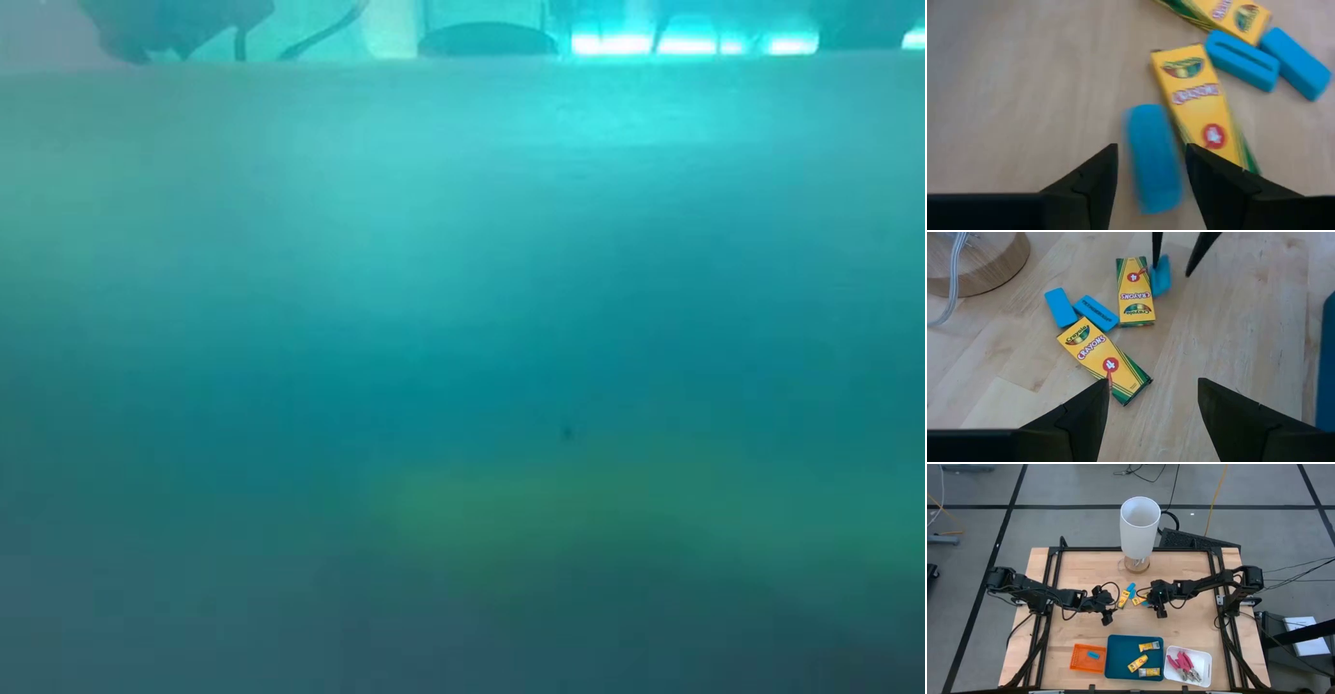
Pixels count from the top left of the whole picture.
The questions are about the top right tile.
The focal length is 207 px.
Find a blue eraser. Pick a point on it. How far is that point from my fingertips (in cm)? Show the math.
Where the fingertips would meet: at (1152, 151), depth ≈ 10.9 cm
Blue eraser: at (1149, 159), depth ≈ 11.3 cm
Forward = object depth − fingertip depth = 11.3 − 10.9 = 0.4 cm
Right of the fingertips ≈ -0.1 cm
Down from the fingertips ≈ 0.5 cm
Straight-line distance = √(forward² + right² + down²) = √(0.4² + (-0.1)² + 0.5²) = 0.6 cm
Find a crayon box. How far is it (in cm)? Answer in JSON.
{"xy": [1204, 115], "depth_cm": 12.2}
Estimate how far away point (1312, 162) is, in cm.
13.1
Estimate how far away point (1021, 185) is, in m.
0.11
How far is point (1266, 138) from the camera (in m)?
0.13
